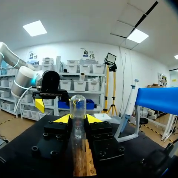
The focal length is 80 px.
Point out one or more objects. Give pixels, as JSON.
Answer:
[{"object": "test tube", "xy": [78, 105]}]

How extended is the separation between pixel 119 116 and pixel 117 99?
23.09 inches

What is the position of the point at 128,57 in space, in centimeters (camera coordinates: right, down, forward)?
(153.3, -117.9, 255.4)

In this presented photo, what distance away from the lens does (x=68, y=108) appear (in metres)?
1.716

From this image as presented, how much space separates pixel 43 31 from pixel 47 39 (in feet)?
1.532

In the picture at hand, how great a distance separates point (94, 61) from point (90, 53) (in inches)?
11.05

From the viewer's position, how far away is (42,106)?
16.5 centimetres

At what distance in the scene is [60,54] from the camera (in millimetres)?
2242

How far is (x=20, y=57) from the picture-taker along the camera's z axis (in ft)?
6.653

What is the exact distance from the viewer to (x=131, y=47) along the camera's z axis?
2.432 meters

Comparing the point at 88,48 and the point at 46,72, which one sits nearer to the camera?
the point at 46,72

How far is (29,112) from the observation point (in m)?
1.603

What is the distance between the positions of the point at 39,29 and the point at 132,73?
3.342m

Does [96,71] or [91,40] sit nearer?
[96,71]

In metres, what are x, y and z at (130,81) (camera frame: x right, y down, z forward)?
(1.488, -0.273, 2.541)

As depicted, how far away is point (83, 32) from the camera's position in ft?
6.020

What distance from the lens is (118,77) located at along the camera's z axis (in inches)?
96.93
